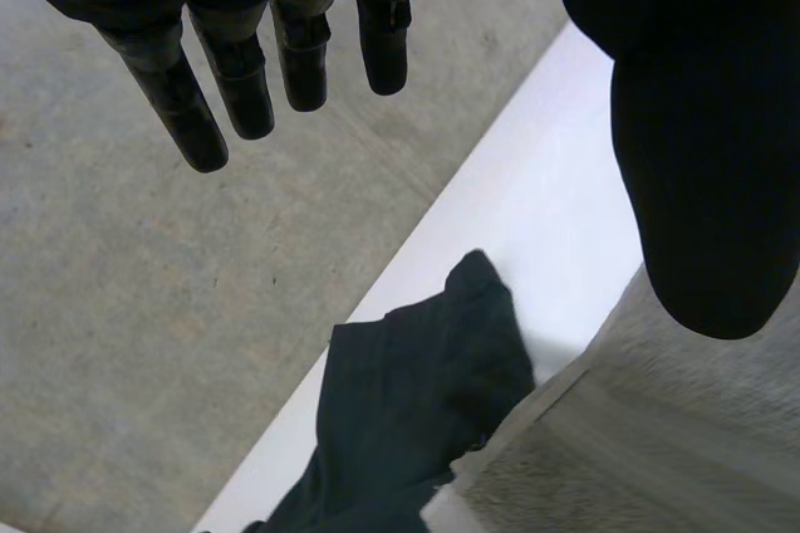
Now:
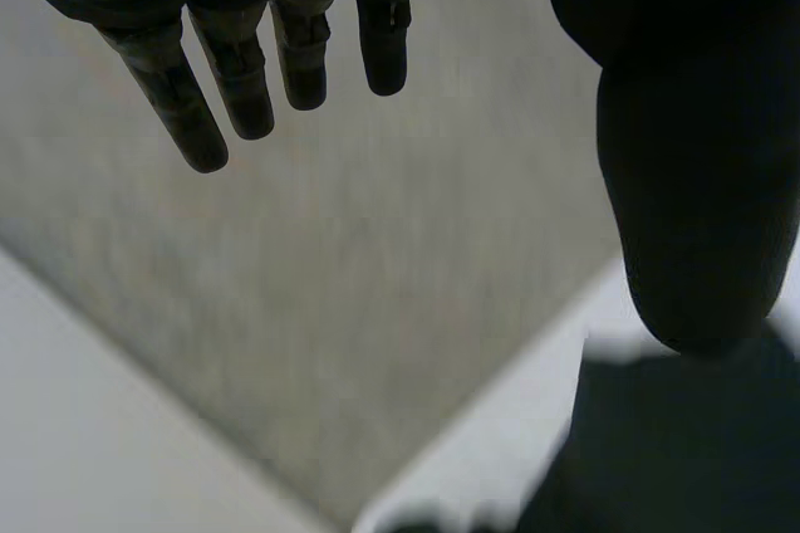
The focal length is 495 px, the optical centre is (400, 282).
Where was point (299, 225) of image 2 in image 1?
[37, 251]
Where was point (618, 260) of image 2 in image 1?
[408, 241]
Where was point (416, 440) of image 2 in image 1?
[226, 462]
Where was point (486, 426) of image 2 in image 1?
[286, 433]
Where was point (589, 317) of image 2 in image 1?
[377, 302]
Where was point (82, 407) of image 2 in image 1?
out of view
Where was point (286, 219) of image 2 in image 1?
[19, 246]
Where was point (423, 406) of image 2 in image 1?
[227, 424]
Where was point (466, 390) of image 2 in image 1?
[272, 398]
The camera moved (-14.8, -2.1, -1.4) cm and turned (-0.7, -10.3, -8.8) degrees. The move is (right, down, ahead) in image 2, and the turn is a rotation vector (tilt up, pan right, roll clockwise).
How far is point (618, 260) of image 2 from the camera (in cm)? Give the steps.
In image 1: (408, 241)
Lens distortion: small
Corrected for the turn = (408, 241) rotated by (0.7, 10.3, 8.8) degrees = (505, 243)
Disparity in x = 505 - 618 = -113 px
Pixels from centre = 505 - 400 = 105 px
Depth = (focal length · move right - pixels from centre · move ahead) / disparity = (495 · (-14.8) - 105 · (-1.4)) / (-113) = (-7326 - (-147)) / (-113) = -7179 / (-113) = 63.5 cm
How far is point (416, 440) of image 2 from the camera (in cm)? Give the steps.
In image 1: (226, 462)
Lens distortion: small
Corrected for the turn = (226, 462) rotated by (0.7, 10.3, 8.8) degrees = (298, 426)
Disparity in x = 298 - 416 = -118 px
Pixels from centre = 298 - 400 = -102 px
Depth = (focal length · move right - pixels from centre · move ahead) / disparity = (495 · (-14.8) - (-102) · (-1.4)) / (-118) = (-7326 - 142.8) / (-118) = -7468.8 / (-118) = 63.3 cm
